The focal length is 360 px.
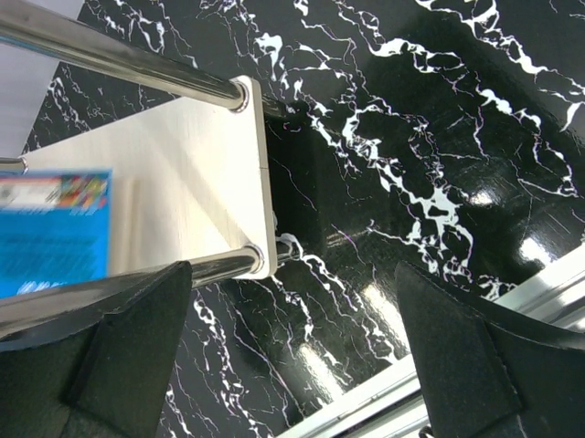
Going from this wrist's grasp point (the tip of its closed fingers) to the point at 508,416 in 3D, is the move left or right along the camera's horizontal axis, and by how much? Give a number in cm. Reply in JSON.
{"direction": "right", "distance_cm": 4.4}

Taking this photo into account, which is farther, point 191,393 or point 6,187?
point 191,393

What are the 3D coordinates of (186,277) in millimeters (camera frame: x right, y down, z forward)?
(-44, 22, 143)

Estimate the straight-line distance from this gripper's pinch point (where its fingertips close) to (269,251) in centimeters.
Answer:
19.8

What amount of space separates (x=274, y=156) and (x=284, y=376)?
0.855ft

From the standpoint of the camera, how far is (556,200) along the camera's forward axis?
27.9 cm

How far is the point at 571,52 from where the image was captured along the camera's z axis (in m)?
0.267

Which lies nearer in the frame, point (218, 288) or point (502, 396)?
point (502, 396)

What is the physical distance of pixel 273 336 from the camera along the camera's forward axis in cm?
43.0

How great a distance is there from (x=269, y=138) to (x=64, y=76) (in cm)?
46.1

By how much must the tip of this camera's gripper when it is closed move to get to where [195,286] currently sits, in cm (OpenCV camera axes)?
(-7.7, 3.1, 13.2)

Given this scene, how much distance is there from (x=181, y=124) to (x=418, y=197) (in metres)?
0.260

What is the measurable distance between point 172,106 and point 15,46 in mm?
208

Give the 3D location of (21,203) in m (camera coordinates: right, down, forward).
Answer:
(-0.254, -0.018, 0.327)

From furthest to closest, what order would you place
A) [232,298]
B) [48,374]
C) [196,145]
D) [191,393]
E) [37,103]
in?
[37,103] > [191,393] > [232,298] > [196,145] > [48,374]

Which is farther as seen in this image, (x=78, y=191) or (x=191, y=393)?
(x=191, y=393)

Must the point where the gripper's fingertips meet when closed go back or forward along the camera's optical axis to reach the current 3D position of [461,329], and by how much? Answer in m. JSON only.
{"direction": "back", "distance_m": 0.059}

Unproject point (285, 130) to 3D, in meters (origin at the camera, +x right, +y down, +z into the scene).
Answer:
(-0.012, -0.103, 0.399)

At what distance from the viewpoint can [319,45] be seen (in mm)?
371

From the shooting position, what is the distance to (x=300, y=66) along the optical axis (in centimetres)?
38.4

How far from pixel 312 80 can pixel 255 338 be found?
31.0 centimetres

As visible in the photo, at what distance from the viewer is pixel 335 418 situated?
0.397 metres

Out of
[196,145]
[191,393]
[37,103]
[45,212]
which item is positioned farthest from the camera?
[37,103]

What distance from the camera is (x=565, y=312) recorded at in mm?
286

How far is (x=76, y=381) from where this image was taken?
0.073 metres

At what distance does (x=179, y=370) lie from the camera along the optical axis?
524mm

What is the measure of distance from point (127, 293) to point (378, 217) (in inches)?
11.05
